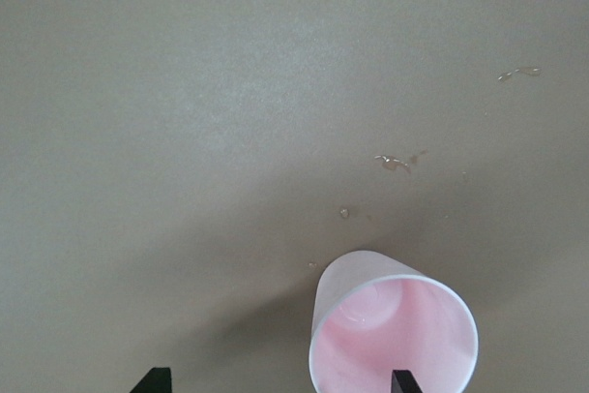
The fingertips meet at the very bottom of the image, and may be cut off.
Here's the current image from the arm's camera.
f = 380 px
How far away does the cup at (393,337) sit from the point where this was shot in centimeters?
23.0 cm.
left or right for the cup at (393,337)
Right.
